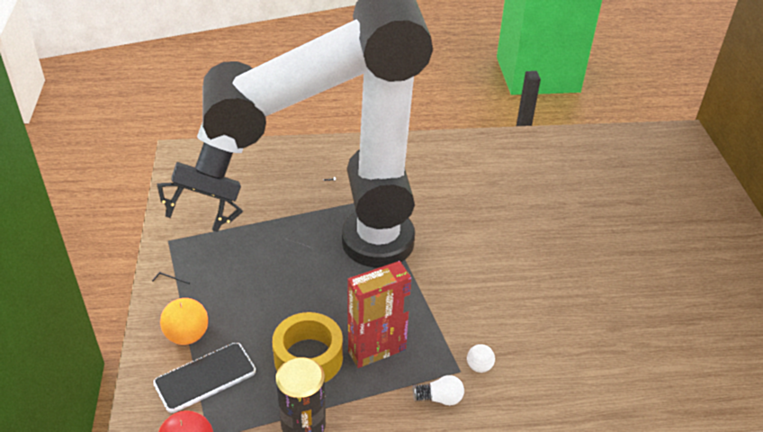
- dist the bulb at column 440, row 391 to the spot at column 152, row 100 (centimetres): 224
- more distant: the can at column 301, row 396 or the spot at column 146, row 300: spot at column 146, row 300
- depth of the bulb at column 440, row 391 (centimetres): 120
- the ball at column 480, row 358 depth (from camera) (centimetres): 124
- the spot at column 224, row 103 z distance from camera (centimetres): 126
